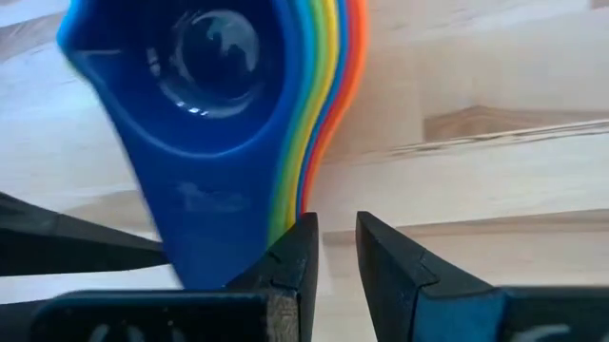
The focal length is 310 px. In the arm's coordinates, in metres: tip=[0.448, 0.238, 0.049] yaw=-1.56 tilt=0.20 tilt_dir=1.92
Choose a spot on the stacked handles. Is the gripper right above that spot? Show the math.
Stacked handles: at (284, 220)
Spot straight below the gripper: (351, 167)
Offset right in the image ≈ -0.017 m
Offset up in the image ≈ 0.007 m, after correcting for the viewing angle (in raw pixels, the point is below the landing spot)
Image right, in the arm's axes = (cos(yaw), sin(yaw)) = (cos(-1.56), sin(-1.56)) = (0.011, -1.000)
Image up, in the arm's axes = (-sin(yaw), cos(yaw)) = (1.000, 0.011)
Move = offset right * image right + offset up * image up = -0.017 * (0.011, -1.000) + 0.007 * (1.000, 0.011) = (0.007, 0.017) m
New position = tip + move = (0.448, 0.238) + (0.007, 0.017) = (0.455, 0.255) m
Length of the move = sqrt(0.007^2 + 0.017^2) = 0.018 m
Lined up (within 0.02 m)? 0.018 < 0.02, so yes
